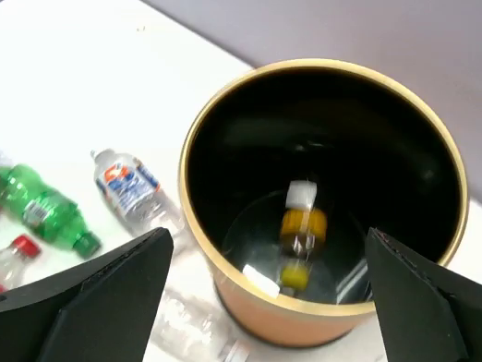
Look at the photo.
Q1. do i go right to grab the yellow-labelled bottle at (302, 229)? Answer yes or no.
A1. Yes.

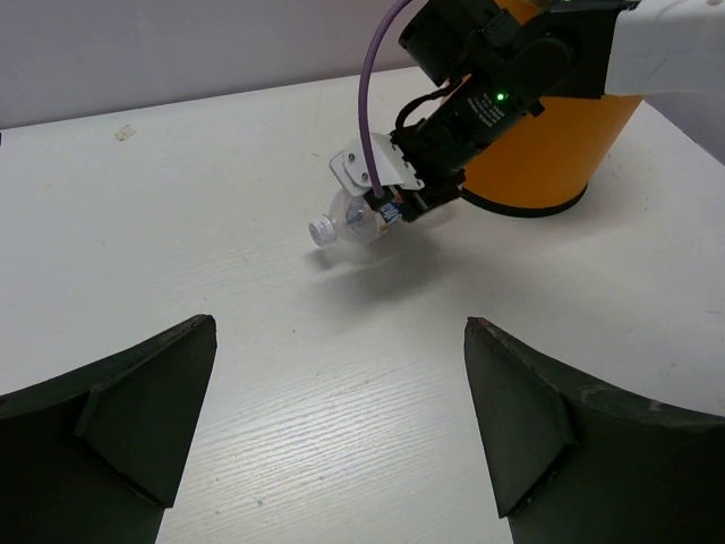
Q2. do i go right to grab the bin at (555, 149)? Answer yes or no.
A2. Yes.

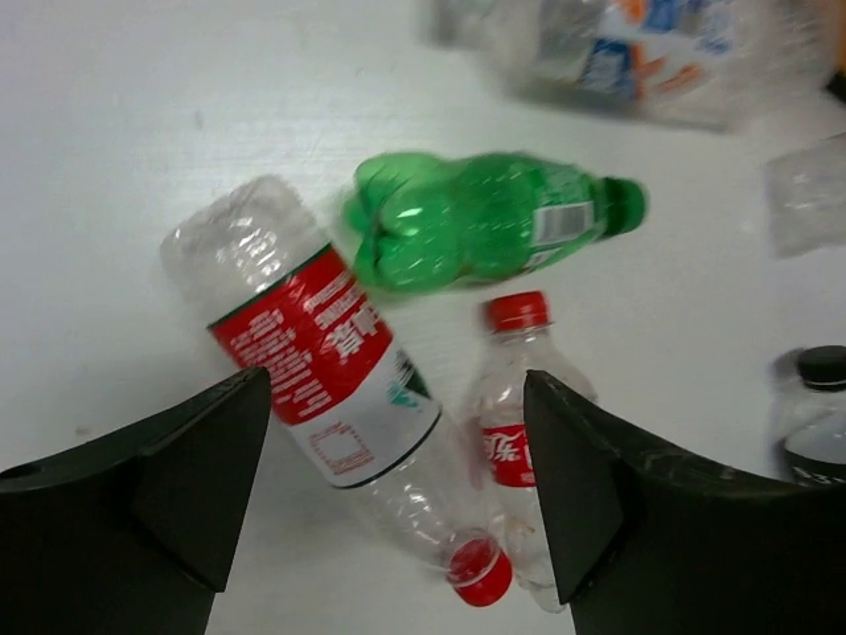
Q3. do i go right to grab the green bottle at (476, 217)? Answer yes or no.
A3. Yes.

